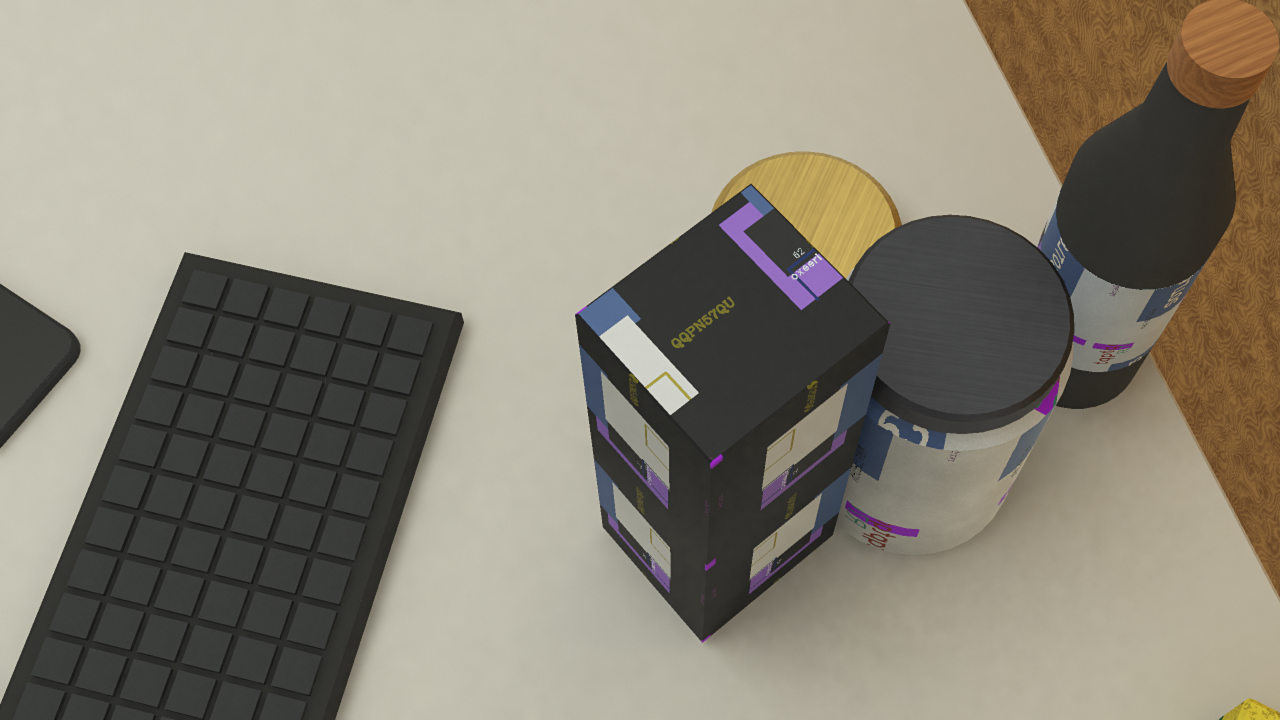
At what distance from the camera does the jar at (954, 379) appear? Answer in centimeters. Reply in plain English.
I'd estimate 56.4 cm.

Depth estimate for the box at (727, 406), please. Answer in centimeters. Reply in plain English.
Around 49.4 cm.

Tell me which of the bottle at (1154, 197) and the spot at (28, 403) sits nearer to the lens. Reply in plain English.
the bottle at (1154, 197)

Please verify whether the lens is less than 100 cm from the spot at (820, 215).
yes

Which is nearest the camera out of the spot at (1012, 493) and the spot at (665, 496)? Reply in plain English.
The spot at (665, 496), by the look of it.

